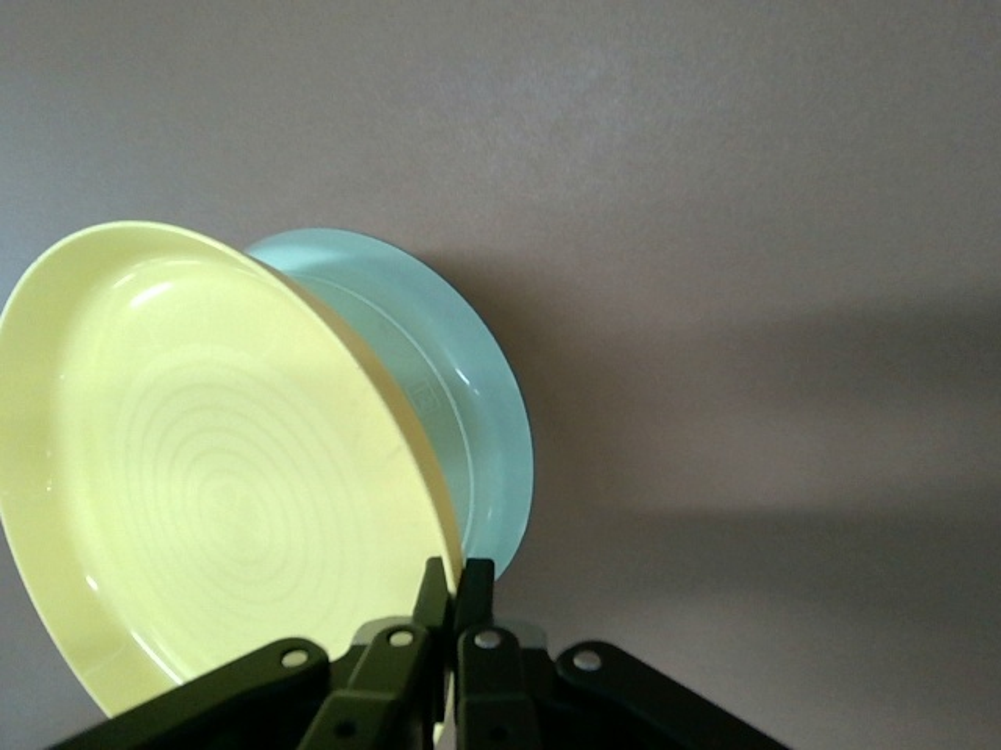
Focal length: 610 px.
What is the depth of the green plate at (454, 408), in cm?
23.9
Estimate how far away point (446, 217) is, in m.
0.223
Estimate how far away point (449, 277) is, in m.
0.229
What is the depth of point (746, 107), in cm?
18.0
